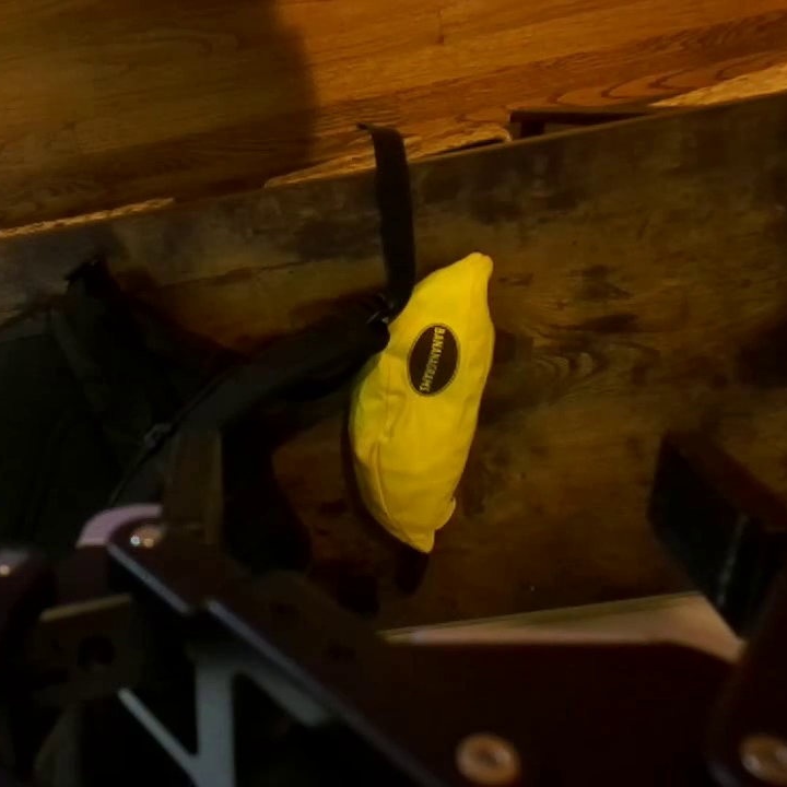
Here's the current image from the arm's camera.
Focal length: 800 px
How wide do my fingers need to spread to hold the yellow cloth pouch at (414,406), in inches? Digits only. 3.2
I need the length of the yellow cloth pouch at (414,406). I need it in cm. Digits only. 18.2
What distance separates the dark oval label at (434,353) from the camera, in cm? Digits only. 51.3
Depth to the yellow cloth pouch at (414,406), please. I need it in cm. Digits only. 52.3
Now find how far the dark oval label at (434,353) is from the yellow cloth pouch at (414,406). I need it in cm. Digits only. 3.7
